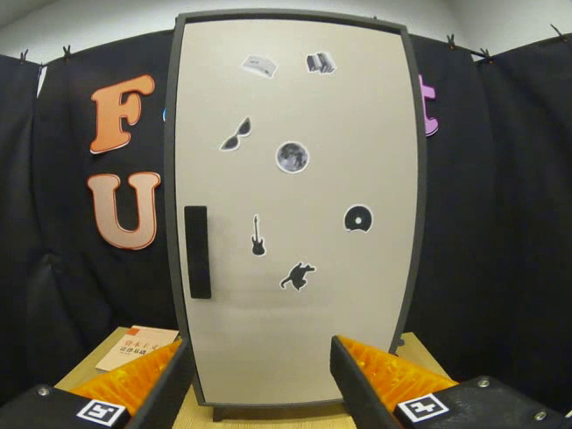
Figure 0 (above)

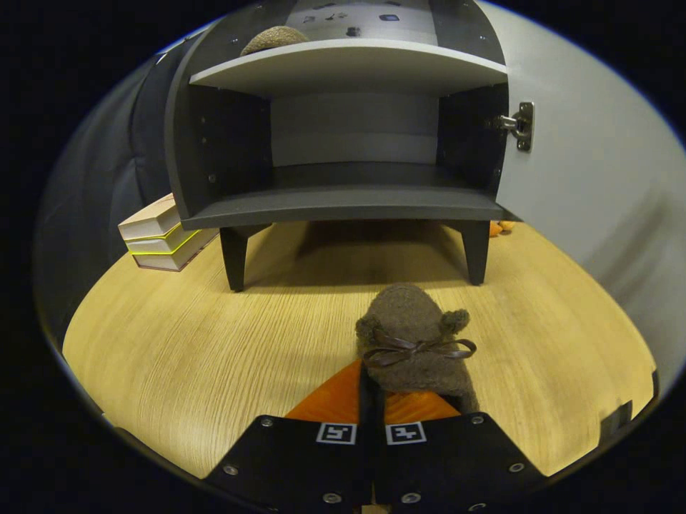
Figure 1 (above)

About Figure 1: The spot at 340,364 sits 185 mm from the camera.
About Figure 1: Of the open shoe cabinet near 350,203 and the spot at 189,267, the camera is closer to the open shoe cabinet near 350,203.
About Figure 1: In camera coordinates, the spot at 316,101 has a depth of 339 mm.
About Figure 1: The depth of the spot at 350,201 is 208 mm.
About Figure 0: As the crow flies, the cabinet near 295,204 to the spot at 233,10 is 333 mm.
